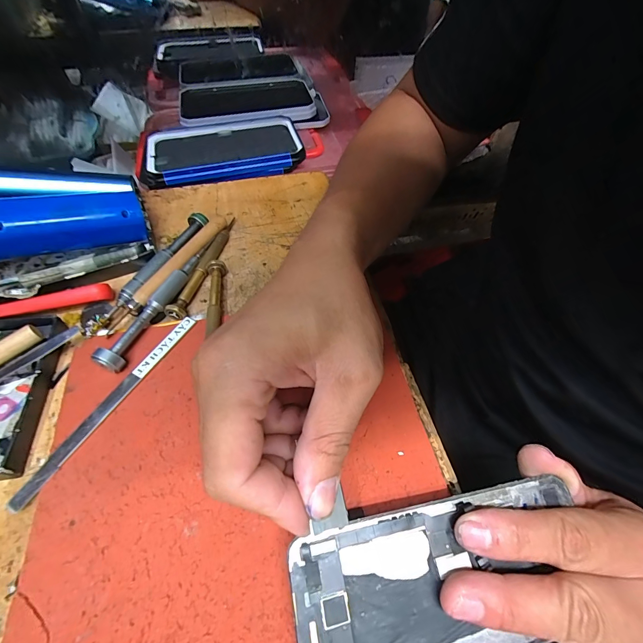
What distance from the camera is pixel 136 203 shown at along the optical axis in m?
0.251

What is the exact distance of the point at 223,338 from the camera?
0.410 ft

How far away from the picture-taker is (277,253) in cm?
27.2

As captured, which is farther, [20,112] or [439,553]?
[20,112]

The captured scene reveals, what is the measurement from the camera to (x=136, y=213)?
246 millimetres

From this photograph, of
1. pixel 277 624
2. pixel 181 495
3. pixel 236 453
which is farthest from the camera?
pixel 181 495

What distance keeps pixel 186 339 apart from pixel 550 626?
0.226m

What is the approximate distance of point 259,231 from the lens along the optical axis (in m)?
0.286

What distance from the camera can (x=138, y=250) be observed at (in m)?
0.247

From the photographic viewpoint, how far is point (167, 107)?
45.4 cm

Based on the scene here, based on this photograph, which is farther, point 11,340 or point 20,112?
point 20,112

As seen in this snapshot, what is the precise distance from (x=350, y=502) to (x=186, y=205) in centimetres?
28.0

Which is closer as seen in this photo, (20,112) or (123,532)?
(123,532)

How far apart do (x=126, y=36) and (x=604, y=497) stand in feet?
2.696

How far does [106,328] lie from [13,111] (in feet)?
1.992

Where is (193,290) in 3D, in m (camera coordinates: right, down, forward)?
(-0.095, -0.023, 0.240)

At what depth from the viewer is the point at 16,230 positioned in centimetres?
21.2

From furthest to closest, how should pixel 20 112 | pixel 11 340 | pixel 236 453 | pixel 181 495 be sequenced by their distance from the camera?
pixel 20 112 → pixel 11 340 → pixel 181 495 → pixel 236 453

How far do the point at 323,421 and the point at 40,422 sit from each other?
0.562ft

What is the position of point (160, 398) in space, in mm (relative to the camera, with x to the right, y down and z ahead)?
(-96, 46, 193)

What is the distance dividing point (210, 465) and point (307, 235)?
0.121 m

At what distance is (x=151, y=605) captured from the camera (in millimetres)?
141

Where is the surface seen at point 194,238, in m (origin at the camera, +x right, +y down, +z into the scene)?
(-0.100, -0.066, 0.258)
